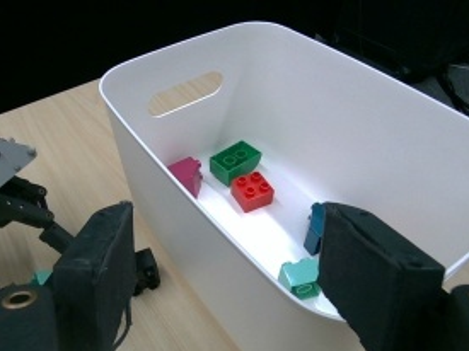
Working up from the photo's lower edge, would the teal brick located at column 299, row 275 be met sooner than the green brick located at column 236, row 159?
yes
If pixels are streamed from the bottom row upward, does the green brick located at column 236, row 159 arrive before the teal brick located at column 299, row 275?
no
